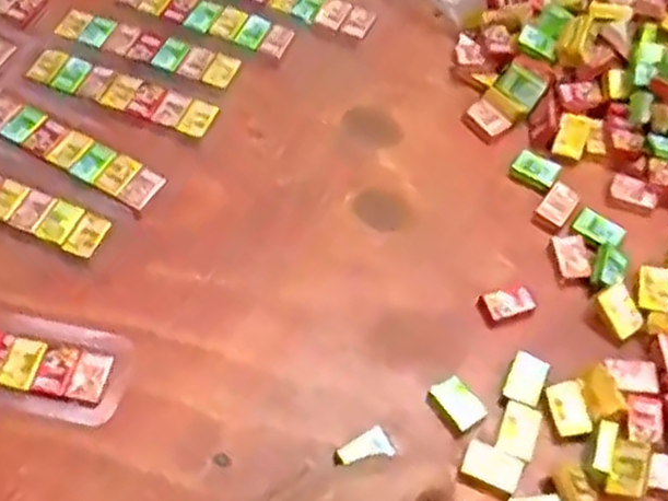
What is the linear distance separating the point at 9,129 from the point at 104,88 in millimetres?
60

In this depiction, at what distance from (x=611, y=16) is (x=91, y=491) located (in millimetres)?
397

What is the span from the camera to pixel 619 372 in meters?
0.418

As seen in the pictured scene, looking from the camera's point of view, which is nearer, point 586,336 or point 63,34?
point 586,336

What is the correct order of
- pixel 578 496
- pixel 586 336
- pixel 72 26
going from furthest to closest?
pixel 72 26 → pixel 586 336 → pixel 578 496

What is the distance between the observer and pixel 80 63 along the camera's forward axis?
1.675 feet

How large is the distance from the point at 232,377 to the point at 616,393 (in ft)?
0.605

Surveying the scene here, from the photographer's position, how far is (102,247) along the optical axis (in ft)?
1.453

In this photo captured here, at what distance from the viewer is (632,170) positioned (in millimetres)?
493

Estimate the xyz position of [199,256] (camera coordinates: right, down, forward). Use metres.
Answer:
(-0.071, 0.003, 0.449)

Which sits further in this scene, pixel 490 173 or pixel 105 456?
pixel 490 173

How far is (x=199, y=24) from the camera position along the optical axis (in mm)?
537

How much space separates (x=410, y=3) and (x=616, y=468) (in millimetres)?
320

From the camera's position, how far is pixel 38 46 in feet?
1.695

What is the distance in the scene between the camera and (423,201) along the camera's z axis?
18.97 inches

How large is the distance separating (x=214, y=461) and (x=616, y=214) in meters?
0.256

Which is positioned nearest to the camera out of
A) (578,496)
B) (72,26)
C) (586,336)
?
(578,496)

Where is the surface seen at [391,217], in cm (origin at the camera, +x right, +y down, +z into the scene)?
(3.2, -1.9, 47.6)

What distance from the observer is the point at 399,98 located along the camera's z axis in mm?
519

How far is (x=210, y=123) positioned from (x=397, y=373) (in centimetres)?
18.5

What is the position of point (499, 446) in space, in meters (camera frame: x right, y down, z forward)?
(0.076, 0.091, 0.395)

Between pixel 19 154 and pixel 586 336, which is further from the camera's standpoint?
pixel 19 154

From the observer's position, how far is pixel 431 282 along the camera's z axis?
0.453 meters
